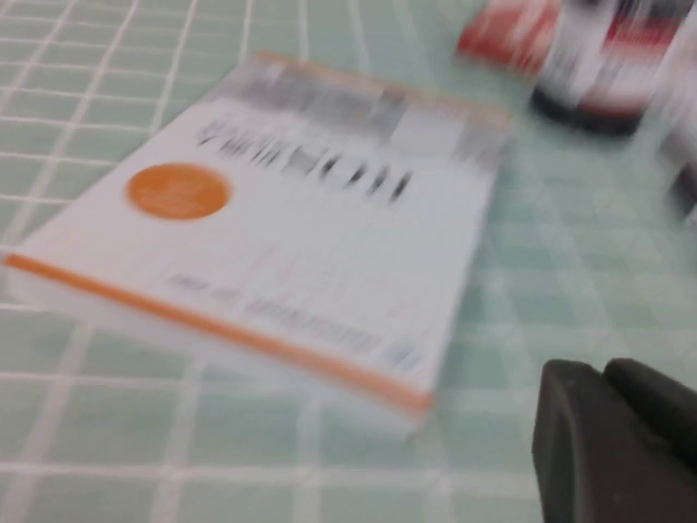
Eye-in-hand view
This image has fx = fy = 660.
Say which is nearer to the lens: point (692, 333) or point (176, 26).
Answer: Point (692, 333).
Say which is nearer to the lens: point (590, 377) or point (500, 105).
Answer: Point (590, 377).
Say which is nearer to the lens: point (84, 482) or point (529, 90).
Answer: Point (84, 482).
I need to know: is point (244, 113) over 30 in from the camera?
Answer: No.
How far is it from point (500, 105) over to point (176, 26)? In inches, please. A rough figure will do.
Answer: 11 in.
Estimate the distance that separates point (84, 482) and point (244, 113). In inches, please. A rough figure will do.
Answer: 10 in.
